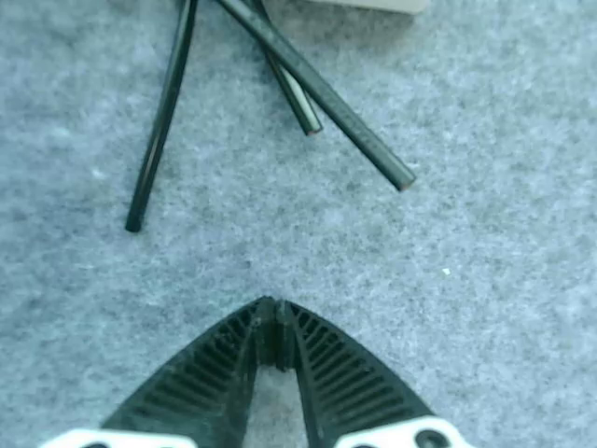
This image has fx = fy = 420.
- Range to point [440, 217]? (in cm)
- 13 centimeters
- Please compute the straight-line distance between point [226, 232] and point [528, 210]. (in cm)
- 9 centimeters
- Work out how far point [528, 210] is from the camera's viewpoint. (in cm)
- 13 centimeters
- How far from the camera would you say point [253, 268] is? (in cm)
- 12 centimeters
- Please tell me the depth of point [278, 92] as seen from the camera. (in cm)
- 12 centimeters
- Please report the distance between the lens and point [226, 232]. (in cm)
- 12 centimeters
